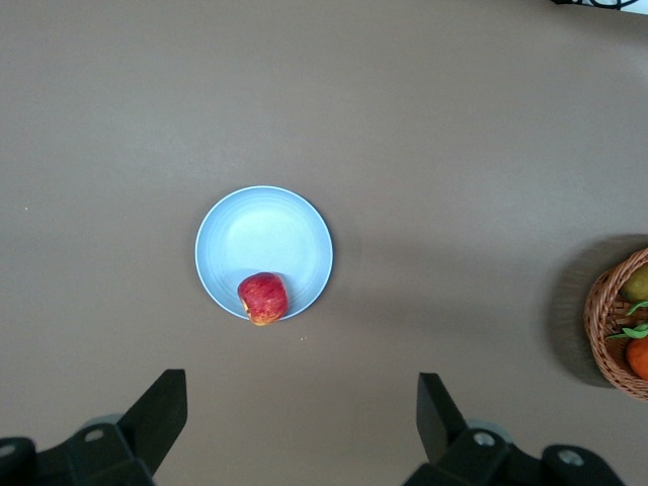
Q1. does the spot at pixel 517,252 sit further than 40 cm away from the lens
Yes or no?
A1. yes

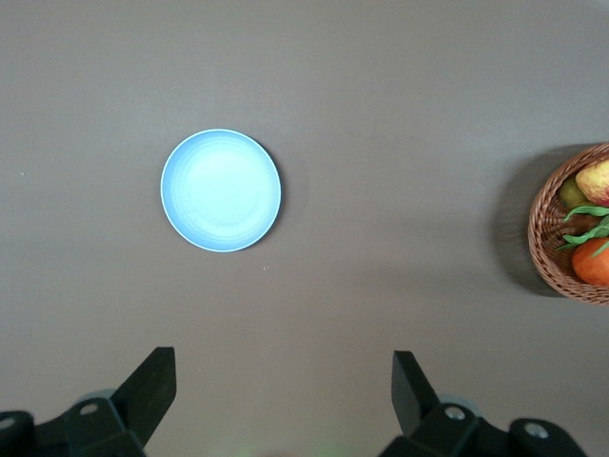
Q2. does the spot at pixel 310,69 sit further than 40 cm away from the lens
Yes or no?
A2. yes

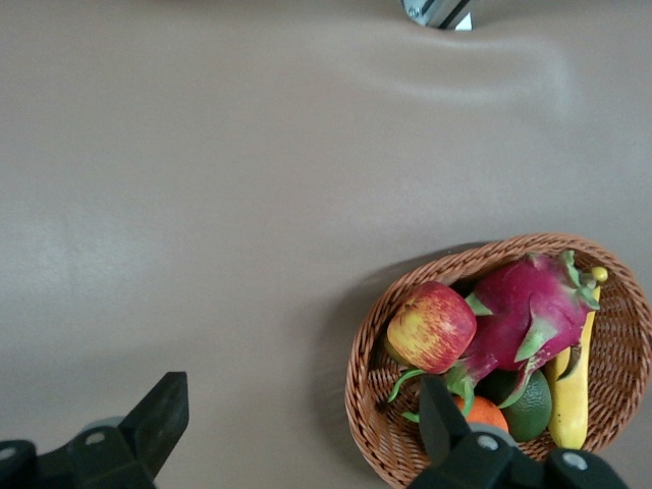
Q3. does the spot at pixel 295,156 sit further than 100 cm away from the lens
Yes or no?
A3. no

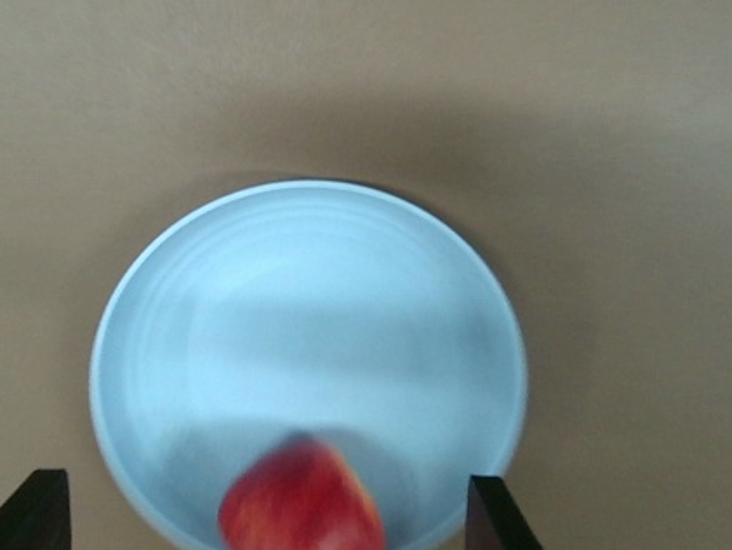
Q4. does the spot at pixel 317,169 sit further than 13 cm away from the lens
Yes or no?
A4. yes

